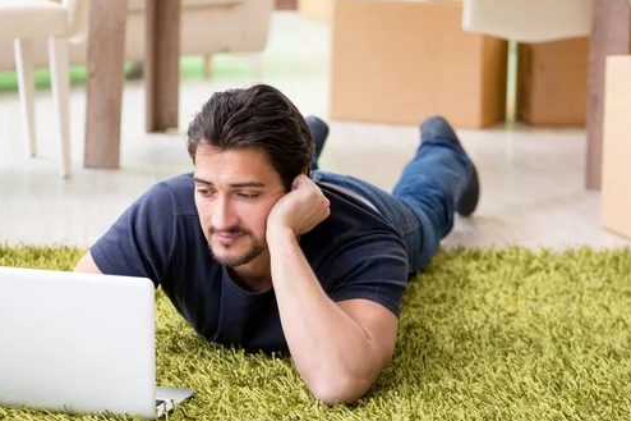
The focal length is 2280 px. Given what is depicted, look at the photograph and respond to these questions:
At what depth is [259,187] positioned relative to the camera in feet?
9.78

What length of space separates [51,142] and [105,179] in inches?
31.7

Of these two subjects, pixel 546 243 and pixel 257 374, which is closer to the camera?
pixel 257 374

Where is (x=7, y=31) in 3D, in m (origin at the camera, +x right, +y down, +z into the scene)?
(-0.73, -0.42, 5.37)

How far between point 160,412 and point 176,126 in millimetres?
3959

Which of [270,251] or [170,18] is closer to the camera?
[270,251]

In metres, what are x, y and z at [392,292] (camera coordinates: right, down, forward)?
(0.11, 0.11, 3.16)

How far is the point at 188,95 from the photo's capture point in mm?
7779

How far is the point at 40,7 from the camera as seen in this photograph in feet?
18.0

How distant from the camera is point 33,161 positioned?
6.02m

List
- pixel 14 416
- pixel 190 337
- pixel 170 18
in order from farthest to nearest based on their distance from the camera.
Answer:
pixel 170 18, pixel 190 337, pixel 14 416

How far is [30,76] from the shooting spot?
234 inches

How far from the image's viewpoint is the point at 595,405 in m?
3.02

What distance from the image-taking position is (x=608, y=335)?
3.58m

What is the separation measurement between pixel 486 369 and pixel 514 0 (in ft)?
9.31

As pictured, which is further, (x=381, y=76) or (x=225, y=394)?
(x=381, y=76)

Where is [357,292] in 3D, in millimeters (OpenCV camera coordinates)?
(57, 112, 3114)

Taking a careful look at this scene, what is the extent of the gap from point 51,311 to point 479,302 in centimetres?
126

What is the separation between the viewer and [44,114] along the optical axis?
282 inches

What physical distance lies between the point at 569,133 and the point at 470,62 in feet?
1.23

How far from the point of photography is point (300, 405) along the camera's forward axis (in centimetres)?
298

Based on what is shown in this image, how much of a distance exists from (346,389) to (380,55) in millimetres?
4295

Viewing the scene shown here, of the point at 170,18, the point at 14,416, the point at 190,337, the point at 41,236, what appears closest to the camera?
the point at 14,416
